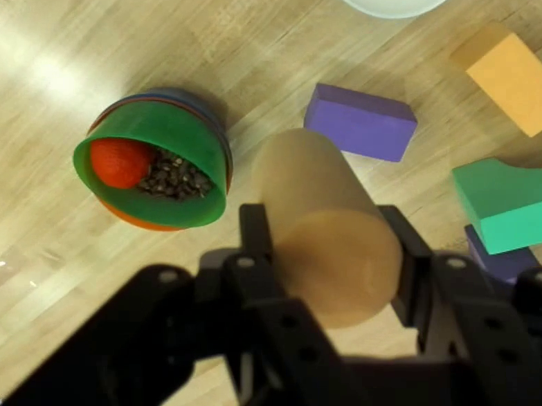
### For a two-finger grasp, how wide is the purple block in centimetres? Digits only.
4.8

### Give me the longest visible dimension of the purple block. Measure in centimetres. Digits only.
8.1

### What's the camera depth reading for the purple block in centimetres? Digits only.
38.0

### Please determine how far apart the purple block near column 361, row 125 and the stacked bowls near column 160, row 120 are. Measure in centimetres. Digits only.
15.0

